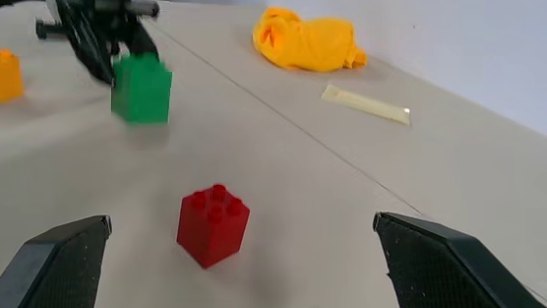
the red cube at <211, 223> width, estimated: 2 inches
